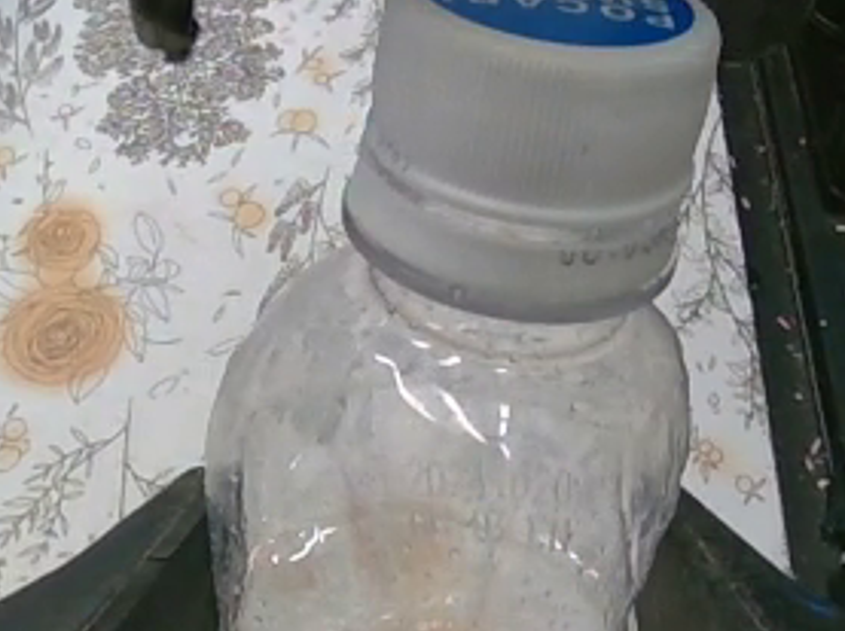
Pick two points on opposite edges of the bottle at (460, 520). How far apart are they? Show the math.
Physical size ≈ 4.7 cm
Endpoints: (209, 502), (657, 535)
Size in pixels = √((657 - 209)² + (535 - 502)²) = 449 px
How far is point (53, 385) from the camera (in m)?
0.396
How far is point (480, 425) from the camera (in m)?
0.113
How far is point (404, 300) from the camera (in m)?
0.112
